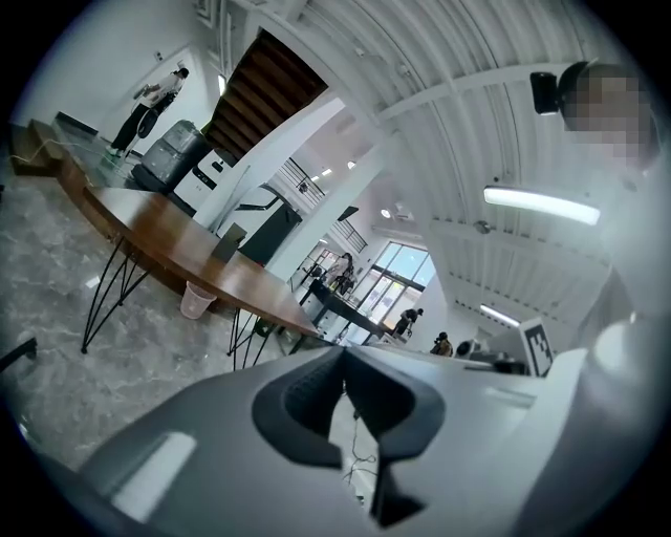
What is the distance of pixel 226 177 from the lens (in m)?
1.16

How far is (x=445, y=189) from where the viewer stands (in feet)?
6.06

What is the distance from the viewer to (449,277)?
3674 mm

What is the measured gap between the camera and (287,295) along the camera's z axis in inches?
35.20

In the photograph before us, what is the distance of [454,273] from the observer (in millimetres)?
3450

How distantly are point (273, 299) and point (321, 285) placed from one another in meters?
1.09

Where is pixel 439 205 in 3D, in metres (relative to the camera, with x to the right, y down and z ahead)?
(1.622, -1.001, 2.167)

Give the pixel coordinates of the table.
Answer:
[157,226]

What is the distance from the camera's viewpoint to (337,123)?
5.02 m

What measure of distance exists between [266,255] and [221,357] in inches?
45.92

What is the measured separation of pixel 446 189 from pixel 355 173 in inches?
53.74

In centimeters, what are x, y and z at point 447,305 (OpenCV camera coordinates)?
(383.1, 132.8, 482.7)

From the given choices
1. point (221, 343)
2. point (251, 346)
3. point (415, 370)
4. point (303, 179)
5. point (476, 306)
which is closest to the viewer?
point (415, 370)

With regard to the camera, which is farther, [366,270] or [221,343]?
[366,270]

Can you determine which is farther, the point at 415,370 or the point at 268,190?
the point at 268,190

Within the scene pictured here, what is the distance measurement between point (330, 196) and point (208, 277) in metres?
1.35

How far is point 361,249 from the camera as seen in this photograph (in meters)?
8.32

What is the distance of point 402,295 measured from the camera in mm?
6633
